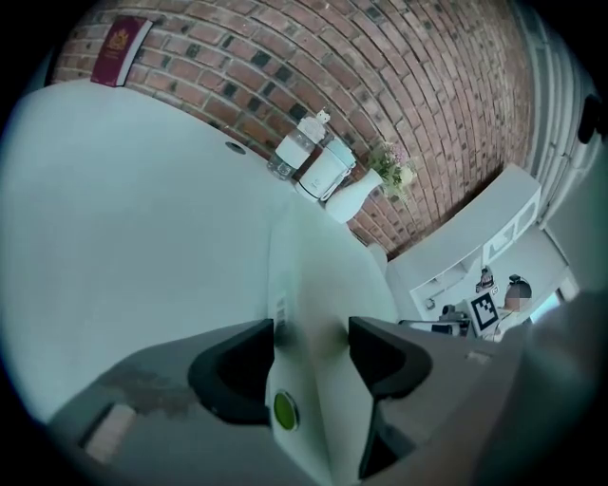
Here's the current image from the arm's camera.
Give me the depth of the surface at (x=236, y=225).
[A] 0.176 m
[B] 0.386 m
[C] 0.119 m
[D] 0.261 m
[A]
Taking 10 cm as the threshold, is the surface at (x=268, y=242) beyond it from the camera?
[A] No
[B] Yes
[B]
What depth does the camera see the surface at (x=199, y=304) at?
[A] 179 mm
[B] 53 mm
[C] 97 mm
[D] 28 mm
[C]
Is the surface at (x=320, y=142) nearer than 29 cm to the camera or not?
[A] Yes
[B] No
[B]
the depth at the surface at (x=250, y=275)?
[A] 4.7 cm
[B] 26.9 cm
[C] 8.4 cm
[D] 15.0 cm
[D]
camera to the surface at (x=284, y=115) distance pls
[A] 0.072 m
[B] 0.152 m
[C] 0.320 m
[C]
